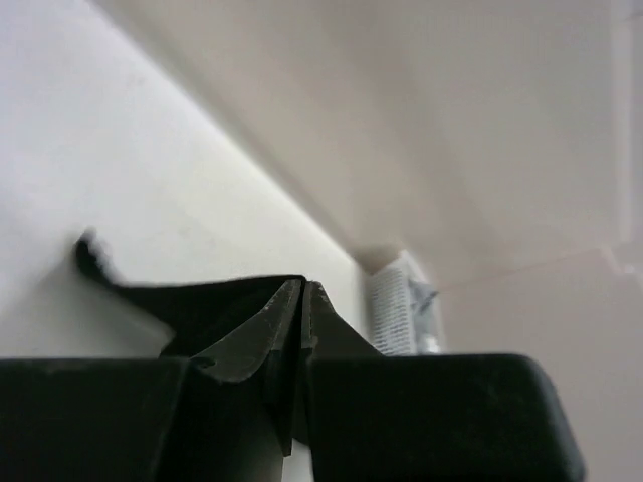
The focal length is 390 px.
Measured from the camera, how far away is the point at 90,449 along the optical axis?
1.16 inches

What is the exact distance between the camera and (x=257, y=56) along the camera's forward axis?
1.788 feet

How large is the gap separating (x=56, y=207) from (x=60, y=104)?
113 millimetres

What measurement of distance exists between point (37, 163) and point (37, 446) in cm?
40.4

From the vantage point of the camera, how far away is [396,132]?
638 millimetres

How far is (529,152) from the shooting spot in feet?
2.160

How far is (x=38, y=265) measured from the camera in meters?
0.324

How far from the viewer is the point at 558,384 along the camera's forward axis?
0.808m

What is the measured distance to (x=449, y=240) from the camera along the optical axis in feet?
2.853

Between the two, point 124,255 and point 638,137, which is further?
point 638,137

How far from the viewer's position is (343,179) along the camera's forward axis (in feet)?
2.404

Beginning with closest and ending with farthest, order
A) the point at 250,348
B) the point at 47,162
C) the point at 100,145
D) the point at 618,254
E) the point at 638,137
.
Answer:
1. the point at 250,348
2. the point at 47,162
3. the point at 100,145
4. the point at 638,137
5. the point at 618,254

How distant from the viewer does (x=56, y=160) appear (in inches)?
14.39

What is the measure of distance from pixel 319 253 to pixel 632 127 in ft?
1.821

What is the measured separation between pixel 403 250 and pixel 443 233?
0.099 metres

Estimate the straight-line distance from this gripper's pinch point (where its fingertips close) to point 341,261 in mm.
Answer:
698

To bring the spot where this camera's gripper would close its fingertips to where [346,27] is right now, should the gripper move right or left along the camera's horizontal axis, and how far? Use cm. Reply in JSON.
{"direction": "right", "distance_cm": 4.6}

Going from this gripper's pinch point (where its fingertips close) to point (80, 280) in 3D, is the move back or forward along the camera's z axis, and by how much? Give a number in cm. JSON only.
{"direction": "forward", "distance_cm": 20.1}

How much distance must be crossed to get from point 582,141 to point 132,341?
28.32 inches

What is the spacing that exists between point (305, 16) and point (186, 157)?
9.41 inches

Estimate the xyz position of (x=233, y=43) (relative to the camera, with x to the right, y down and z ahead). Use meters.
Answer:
(-0.110, -0.278, 0.532)

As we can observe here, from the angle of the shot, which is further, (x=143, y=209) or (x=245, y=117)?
(x=245, y=117)

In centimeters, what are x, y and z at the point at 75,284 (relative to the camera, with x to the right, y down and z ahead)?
(-21.2, 3.4, 34.5)

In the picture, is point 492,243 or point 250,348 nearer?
point 250,348

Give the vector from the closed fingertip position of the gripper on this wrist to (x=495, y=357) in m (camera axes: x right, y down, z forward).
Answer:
(0.021, -0.007, -0.115)

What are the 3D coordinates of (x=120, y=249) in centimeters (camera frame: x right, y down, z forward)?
(-19.6, 0.3, 39.4)

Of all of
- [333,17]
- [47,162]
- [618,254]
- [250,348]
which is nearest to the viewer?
[250,348]
